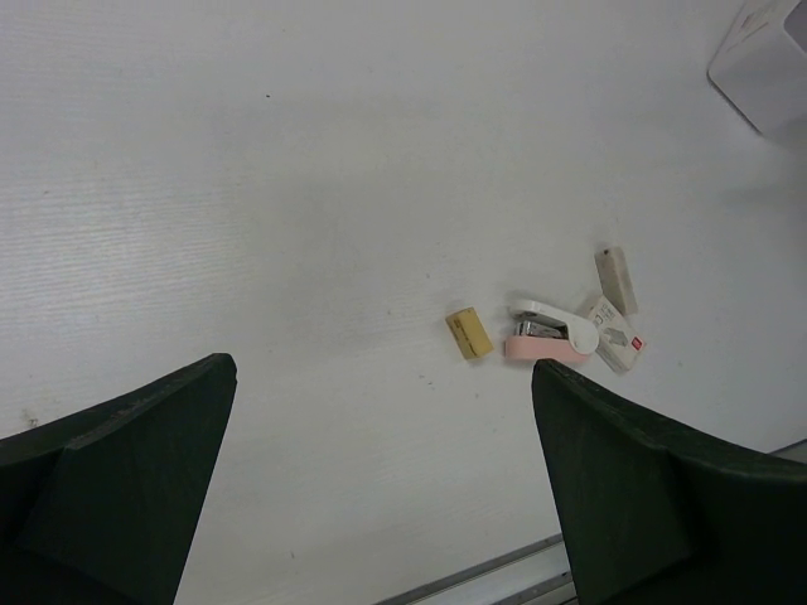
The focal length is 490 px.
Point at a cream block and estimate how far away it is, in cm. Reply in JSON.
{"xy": [617, 279], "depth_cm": 37.5}
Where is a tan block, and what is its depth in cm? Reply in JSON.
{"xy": [467, 333], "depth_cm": 32.3}
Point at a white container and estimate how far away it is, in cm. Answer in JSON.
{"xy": [768, 69], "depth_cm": 44.2}
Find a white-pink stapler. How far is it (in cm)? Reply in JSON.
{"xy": [554, 330], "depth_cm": 34.4}
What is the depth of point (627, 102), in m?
0.435
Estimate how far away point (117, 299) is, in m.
0.272
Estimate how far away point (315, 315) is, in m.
0.308
